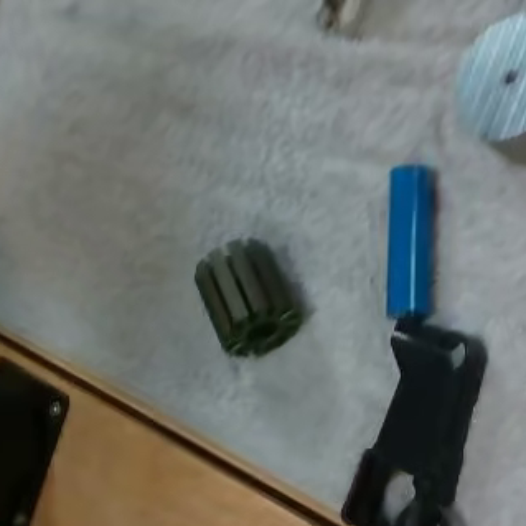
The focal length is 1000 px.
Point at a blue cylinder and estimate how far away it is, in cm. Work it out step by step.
Location: (411, 210)
Edges: (409, 316), (412, 166)
Size in the image = sqrt((412 - 409)^2 + (316 - 166)^2) = 150 px
Physical size: about 6.5 cm
Distance from the camera = focal length * physical size / size in the image = 1000 * 6.5 / 150 = 43.3 cm
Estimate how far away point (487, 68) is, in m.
0.39
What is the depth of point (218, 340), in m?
0.51
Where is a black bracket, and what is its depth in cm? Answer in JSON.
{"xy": [441, 361], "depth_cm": 40.7}
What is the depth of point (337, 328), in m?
0.46
